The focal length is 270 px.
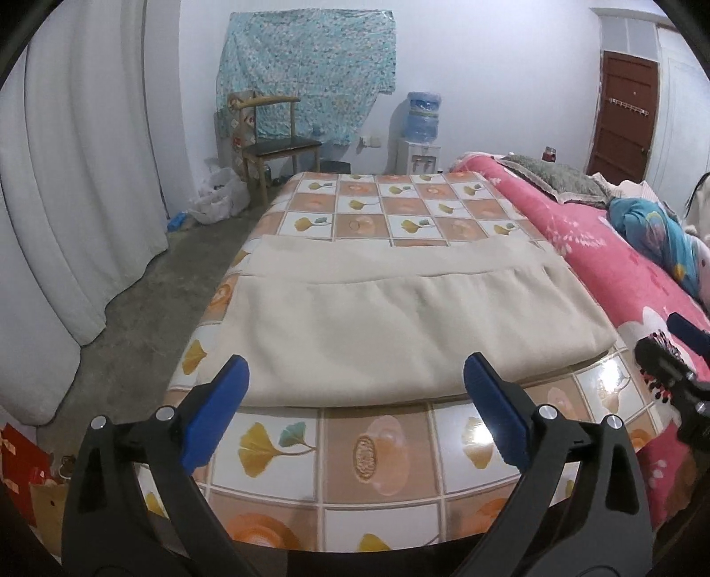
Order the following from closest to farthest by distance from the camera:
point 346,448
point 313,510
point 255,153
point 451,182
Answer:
point 313,510
point 346,448
point 451,182
point 255,153

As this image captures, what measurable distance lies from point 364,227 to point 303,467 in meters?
0.40

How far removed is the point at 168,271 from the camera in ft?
3.77

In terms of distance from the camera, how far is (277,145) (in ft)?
4.74

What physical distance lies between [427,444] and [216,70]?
243.7 cm

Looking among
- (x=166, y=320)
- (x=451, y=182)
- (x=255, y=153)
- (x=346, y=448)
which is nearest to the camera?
(x=346, y=448)

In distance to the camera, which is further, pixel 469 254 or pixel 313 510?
pixel 469 254

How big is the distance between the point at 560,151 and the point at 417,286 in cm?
288.1

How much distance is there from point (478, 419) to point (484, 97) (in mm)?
2390

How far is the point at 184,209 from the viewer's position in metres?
1.56

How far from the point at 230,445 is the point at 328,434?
91 mm

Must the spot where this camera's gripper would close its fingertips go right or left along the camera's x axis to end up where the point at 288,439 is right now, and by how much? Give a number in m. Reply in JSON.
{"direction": "left", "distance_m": 0.059}

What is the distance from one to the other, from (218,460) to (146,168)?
1721 mm

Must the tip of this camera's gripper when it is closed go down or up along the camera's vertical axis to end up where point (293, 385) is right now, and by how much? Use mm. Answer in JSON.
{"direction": "down", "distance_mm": 54}

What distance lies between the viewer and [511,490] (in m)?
0.16

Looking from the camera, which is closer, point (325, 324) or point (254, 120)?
point (325, 324)

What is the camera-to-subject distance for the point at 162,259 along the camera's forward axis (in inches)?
48.24

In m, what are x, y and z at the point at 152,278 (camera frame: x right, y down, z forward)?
(-1.030, -0.024, 1.104)

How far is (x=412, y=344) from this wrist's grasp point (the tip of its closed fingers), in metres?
0.13

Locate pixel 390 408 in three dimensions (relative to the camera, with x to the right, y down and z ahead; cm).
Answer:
(3.2, 11.7, 23.5)

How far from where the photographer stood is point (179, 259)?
1.23 m

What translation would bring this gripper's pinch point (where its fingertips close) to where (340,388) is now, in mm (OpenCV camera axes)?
(-14, 55, 92)

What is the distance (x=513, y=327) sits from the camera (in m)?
0.26

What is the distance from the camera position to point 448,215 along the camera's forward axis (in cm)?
54.8

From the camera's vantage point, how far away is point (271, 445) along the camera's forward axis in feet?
0.66

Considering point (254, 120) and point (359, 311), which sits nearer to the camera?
point (359, 311)

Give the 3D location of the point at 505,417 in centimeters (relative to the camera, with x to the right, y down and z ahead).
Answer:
(4.9, 4.4, 7.2)
